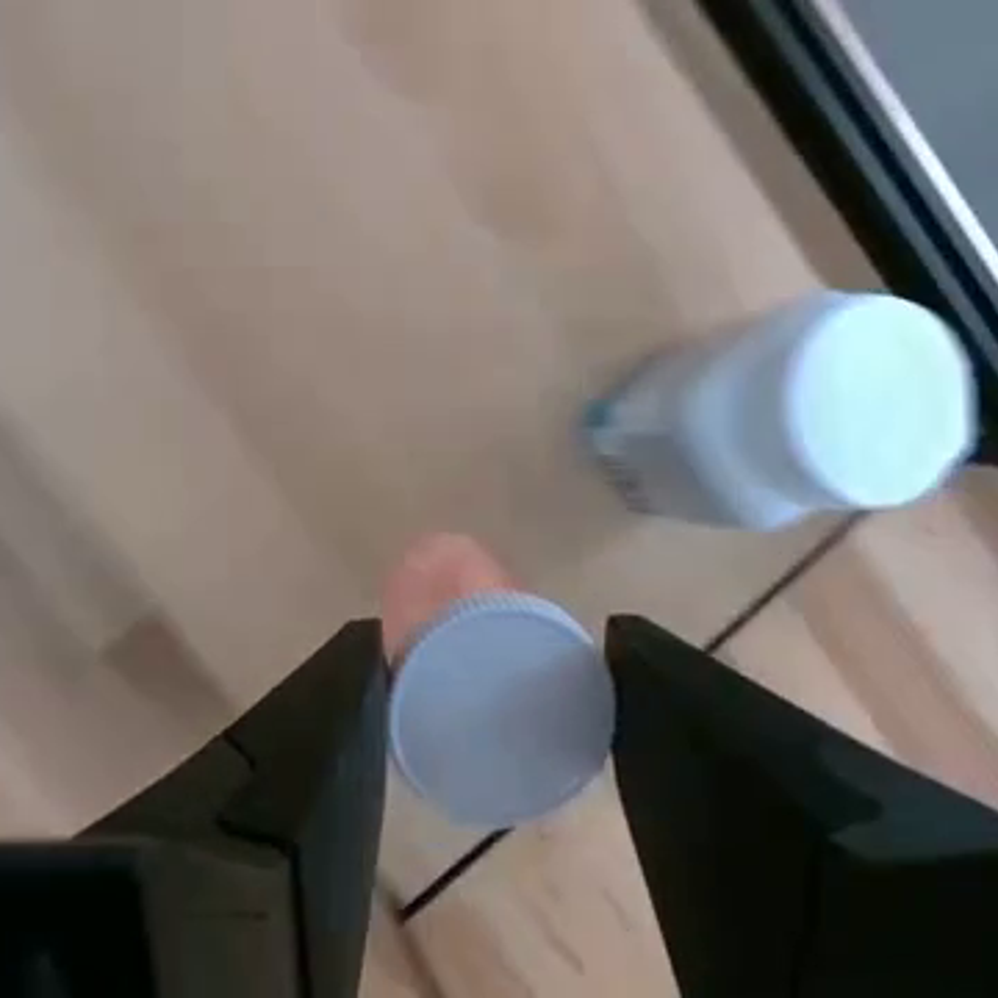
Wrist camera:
<question>How far apart are the larger white bottle at (799,417) and the white cap at (489,705) in real space, point to point?
A: 0.14 metres B: 0.09 metres C: 0.20 metres D: 0.30 metres</question>
<answer>B</answer>
<question>With the gripper opened to 0.01 metres, will the white cap at (489,705) fit between the fingers?
A: Yes B: No</question>
<answer>B</answer>
